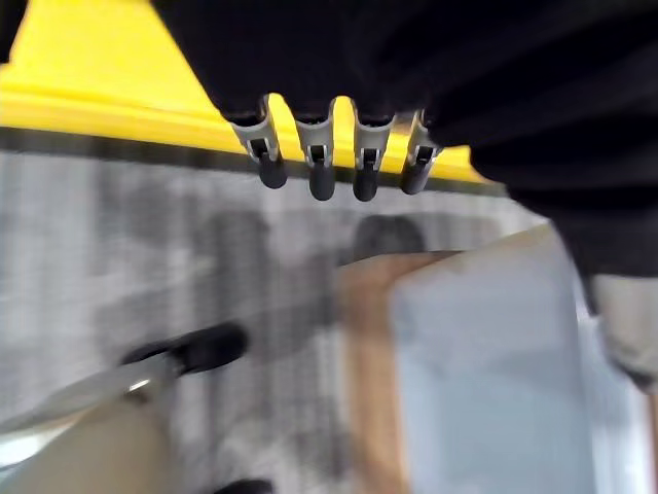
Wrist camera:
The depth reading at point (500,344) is 304 millimeters.
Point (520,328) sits 283 millimeters from the camera.
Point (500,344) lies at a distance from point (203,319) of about 447 millimeters.
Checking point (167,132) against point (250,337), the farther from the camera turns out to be point (250,337).
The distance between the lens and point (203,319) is 541 millimeters.
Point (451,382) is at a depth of 367 millimeters.
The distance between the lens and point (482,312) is 323 millimeters.
